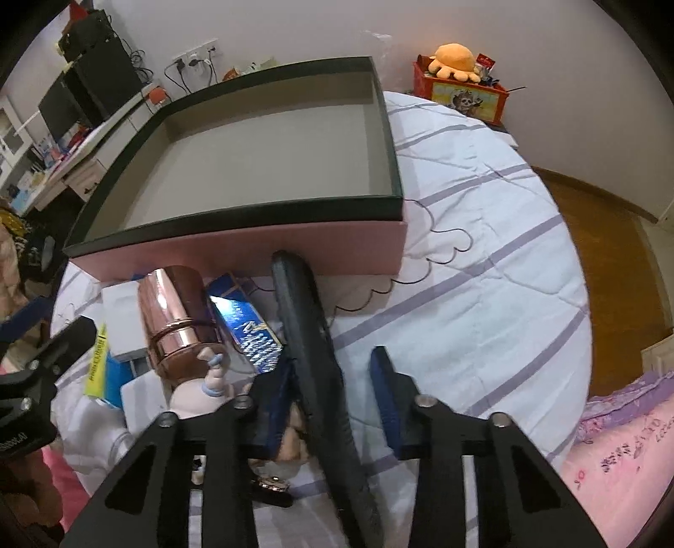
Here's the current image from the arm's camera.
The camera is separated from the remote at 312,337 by 10.2 centimeters.
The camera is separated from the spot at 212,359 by 11.0 centimeters.
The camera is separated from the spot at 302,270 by 12.5 centimeters.
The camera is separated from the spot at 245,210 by 10.8 centimeters.
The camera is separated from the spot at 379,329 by 13.4 centimeters.
